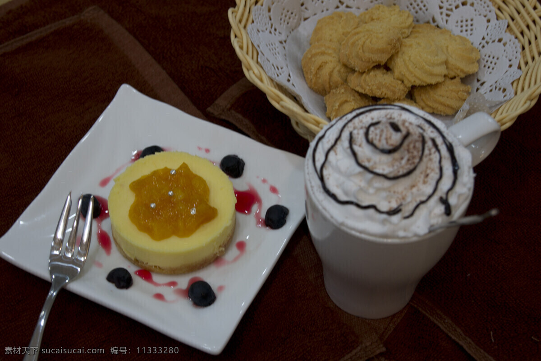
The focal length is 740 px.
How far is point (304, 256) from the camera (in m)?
0.487
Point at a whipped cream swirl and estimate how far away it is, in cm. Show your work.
Location: (389, 171)
Edge pixels: (306, 160), (472, 182)
Apparent size = √((472 - 306)² + (182 - 160)²) = 167 px
True size ≈ 8.2 cm
Distance from the camera = focal length × true size / apparent size = 740 × 8.2 / 167 = 36.3 cm
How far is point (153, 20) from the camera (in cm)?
62.8
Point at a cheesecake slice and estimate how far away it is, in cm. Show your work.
Location: (167, 230)
Edge pixels: (109, 211), (235, 215)
Apparent size = √((235 - 109)² + (215 - 211)²) = 126 px
True size ≈ 7.9 cm
Distance from the camera = focal length × true size / apparent size = 740 × 7.9 / 126 = 46.4 cm
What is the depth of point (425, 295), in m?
0.467
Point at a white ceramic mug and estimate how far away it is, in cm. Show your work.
Location: (386, 259)
Edge pixels: (332, 300), (498, 124)
Apparent size = √((498 - 332)² + (300 - 124)²) = 242 px
True size ≈ 12.8 cm
Distance from the camera = focal length × true size / apparent size = 740 × 12.8 / 242 = 39.1 cm
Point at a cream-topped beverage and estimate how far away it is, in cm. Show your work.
Location: (389, 200)
Edge pixels: (337, 304), (431, 116)
Apparent size = √((431 - 337)² + (304 - 116)²) = 210 px
True size ≈ 10.5 cm
Distance from the camera = focal length × true size / apparent size = 740 × 10.5 / 210 = 37.0 cm
